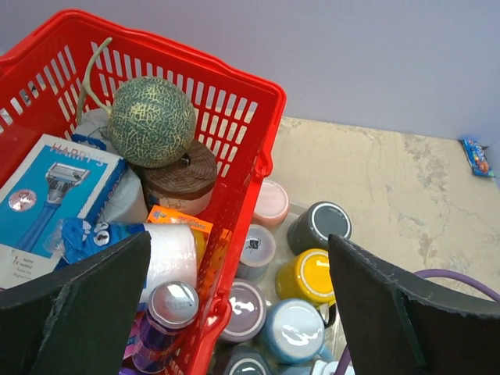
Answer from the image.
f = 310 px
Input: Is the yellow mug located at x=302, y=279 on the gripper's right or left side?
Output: Right.
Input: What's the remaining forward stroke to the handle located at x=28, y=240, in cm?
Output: 10.6 cm.
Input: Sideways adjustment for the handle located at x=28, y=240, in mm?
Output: Left by 248 mm.
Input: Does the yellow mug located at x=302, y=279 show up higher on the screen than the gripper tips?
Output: No.
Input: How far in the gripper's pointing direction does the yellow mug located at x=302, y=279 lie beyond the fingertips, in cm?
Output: 12.2 cm.
